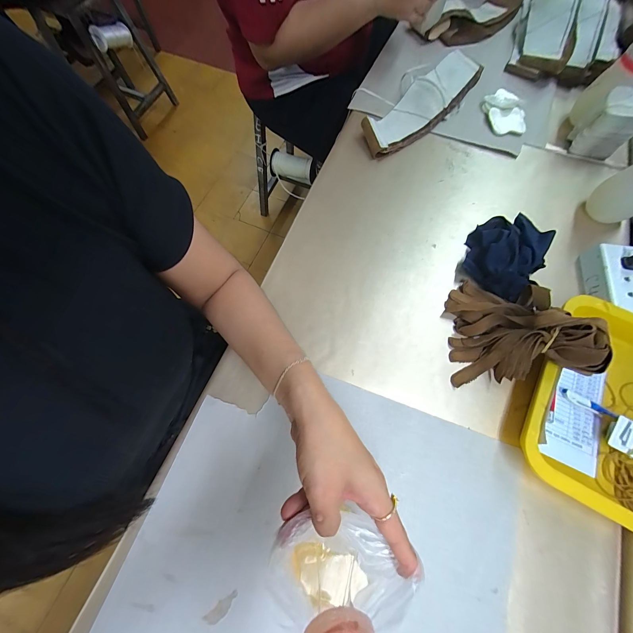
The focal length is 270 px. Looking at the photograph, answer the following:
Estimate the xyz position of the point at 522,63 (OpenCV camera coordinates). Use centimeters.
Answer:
(45.9, -56.3, 60.2)

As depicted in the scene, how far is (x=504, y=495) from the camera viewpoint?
32.5 centimetres

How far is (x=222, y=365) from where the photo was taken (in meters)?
0.37

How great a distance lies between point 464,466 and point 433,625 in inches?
6.23

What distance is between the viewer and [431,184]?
0.49m

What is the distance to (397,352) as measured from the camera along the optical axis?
0.38 meters

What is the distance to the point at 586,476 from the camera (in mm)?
325

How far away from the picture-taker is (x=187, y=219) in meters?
0.25

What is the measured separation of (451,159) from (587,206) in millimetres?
241

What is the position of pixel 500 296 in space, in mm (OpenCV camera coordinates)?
(262, -29, 386)

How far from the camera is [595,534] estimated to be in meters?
0.32

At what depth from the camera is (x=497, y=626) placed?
28.4 cm

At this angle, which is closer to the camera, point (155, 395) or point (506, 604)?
point (155, 395)

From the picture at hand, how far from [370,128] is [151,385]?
21.63 inches

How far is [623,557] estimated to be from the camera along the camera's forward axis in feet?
1.02

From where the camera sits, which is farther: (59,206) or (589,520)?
(589,520)

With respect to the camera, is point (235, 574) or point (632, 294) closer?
point (235, 574)

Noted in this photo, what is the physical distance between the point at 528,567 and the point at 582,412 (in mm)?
196

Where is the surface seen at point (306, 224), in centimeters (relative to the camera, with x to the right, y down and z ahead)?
(-1.7, -15.8, 46.3)

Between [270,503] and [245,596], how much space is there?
86 mm

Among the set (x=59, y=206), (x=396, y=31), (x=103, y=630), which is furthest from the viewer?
(x=396, y=31)

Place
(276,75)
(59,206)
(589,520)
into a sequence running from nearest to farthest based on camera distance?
(59,206) → (589,520) → (276,75)

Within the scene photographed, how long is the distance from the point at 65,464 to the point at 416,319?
15.58 inches
